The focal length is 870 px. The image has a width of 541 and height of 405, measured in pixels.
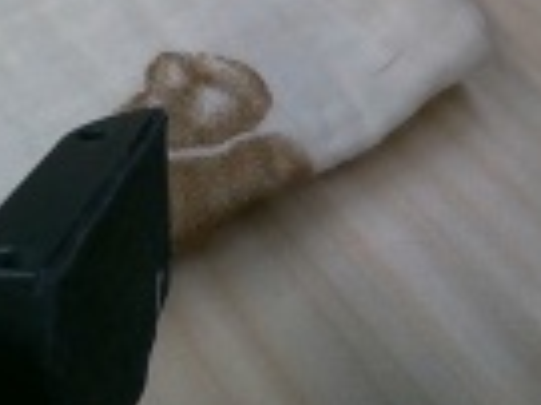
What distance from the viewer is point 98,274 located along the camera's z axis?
76 millimetres

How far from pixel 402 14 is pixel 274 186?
0.043m

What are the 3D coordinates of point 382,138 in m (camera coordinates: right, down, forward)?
(0.020, -0.011, 0.151)

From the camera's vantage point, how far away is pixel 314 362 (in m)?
0.138

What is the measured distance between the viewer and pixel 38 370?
68mm

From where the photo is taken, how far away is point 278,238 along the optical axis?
14.6 centimetres

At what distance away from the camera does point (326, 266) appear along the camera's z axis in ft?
0.471

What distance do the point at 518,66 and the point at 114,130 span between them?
9.0 centimetres

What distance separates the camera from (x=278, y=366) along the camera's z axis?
138mm

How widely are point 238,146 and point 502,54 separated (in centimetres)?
5.2

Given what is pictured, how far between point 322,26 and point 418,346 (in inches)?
2.41

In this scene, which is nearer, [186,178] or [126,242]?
[126,242]

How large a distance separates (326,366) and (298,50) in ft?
0.188

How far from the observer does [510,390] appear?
0.134 m

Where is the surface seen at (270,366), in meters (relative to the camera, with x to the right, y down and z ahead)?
(0.000, 0.025, 0.138)

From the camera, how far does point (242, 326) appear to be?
0.462 feet

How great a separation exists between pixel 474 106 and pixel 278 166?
0.037 m

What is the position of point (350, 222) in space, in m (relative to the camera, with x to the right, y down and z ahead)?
(0.014, 0.003, 0.146)

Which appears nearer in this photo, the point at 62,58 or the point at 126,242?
the point at 126,242

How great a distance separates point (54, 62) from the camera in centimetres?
16.1
